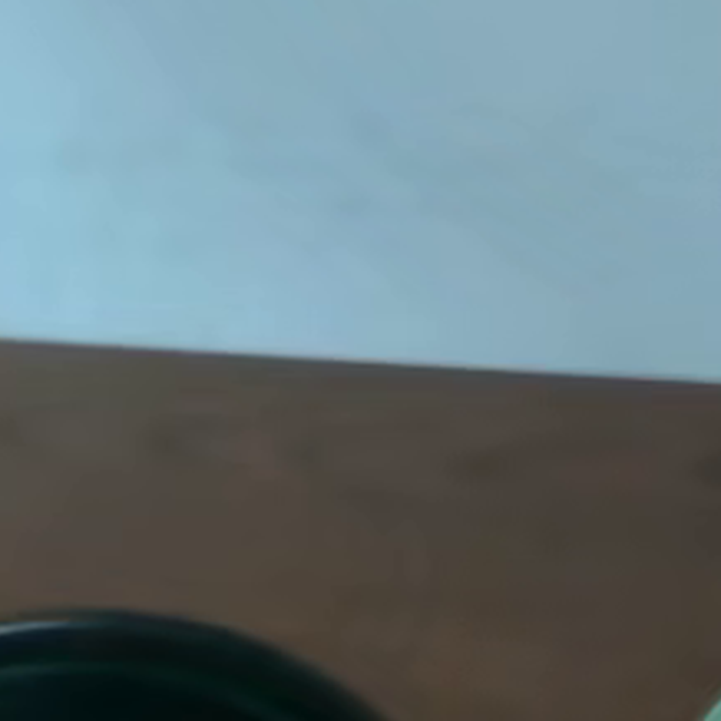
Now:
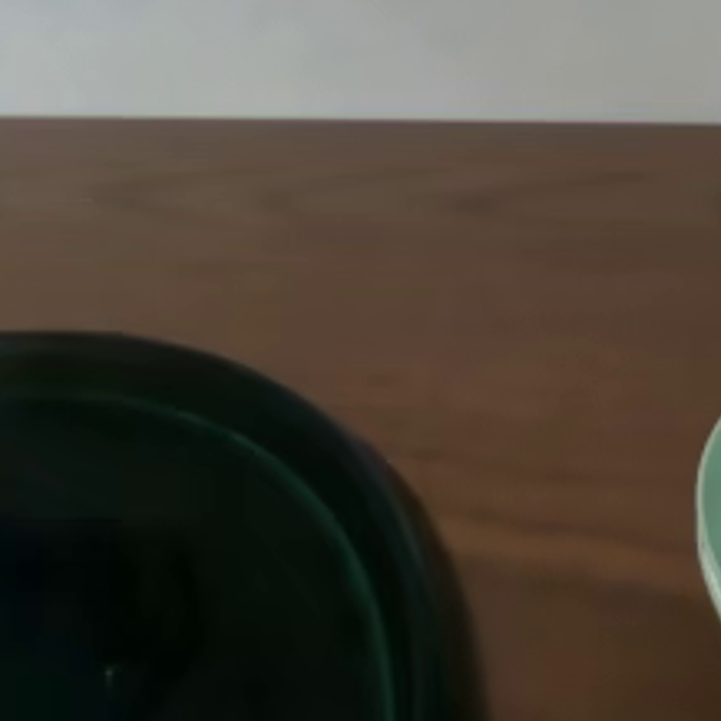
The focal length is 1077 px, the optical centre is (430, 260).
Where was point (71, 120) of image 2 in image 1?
[111, 351]
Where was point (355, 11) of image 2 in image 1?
[373, 273]
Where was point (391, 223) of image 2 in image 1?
[408, 486]
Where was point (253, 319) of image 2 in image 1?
[290, 589]
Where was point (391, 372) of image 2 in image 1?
[414, 653]
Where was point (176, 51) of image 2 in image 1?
[211, 297]
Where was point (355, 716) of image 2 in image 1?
out of view
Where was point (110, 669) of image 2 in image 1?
out of view
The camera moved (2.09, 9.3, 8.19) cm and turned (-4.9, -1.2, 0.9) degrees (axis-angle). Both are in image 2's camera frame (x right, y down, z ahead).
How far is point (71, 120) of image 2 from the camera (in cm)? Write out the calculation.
Match in image 1: (111, 351)
Lens distortion: small
With the camera's turn undone = (111, 351) rotated by (4.9, 1.2, -0.9) degrees = (137, 263)
Parallax in y = 263 − 120 = 143 px
Pixels from centre = 263 − 260 = 3 px
Depth = (focal length × move down − pixels from centre × move ahead) ÷ parallax = (1077 × 9.3 − 3 × 8.19) ÷ 143 = (10016.1 − 24.57) ÷ 143 = 9991.53 ÷ 143 = 69.9 cm
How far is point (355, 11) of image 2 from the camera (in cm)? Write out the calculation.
Match in image 1: (373, 273)
Lens distortion: small
With the camera's turn undone = (373, 273) rotated by (4.9, 1.2, -0.9) degrees = (395, 181)
Parallax in y = 181 − 11 = 170 px
Pixels from centre = 181 − 260 = -79 px
Depth = (focal length × move down − pixels from centre × move ahead) ÷ parallax = (1077 × 9.3 − (-79) × 8.19) ÷ 170 = (10016.1 − (-647.01)) ÷ 170 = 10663.11 ÷ 170 = 62.7 cm
